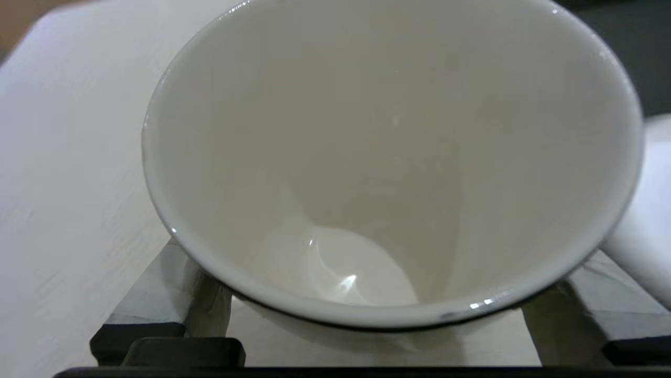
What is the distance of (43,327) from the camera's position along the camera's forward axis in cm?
20.0

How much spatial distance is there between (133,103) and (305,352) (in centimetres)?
27.3

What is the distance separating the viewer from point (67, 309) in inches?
8.02

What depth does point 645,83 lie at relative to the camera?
190 millimetres

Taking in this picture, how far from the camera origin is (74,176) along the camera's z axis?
0.270 m

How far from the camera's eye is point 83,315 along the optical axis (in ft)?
0.653

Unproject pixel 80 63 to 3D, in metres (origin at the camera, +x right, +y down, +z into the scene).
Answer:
(-0.280, -0.145, 0.371)

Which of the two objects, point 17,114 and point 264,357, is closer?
point 264,357

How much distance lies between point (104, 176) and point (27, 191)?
70 millimetres

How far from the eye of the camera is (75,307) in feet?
0.666

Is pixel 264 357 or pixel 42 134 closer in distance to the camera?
pixel 264 357

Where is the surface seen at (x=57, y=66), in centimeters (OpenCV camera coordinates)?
(-31.1, -14.4, 37.7)

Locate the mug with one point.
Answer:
(388, 158)

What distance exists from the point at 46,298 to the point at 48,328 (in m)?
0.022

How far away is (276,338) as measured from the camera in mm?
167

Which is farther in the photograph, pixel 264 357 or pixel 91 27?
pixel 91 27

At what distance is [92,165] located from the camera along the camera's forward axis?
27.2cm

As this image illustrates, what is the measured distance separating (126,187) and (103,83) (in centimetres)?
15.9
